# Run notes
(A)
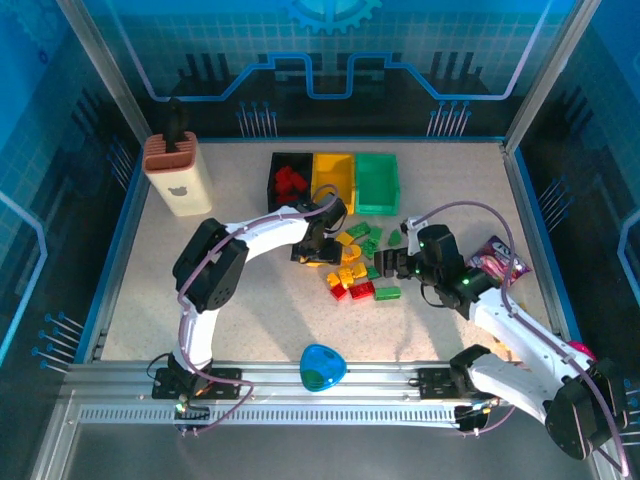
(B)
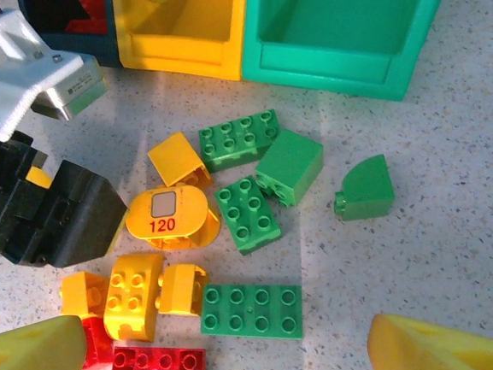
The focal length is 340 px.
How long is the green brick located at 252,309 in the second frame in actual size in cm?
6.2 cm
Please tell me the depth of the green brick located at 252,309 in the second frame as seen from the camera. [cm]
20.9 cm
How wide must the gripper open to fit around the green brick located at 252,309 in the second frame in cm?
3.1 cm
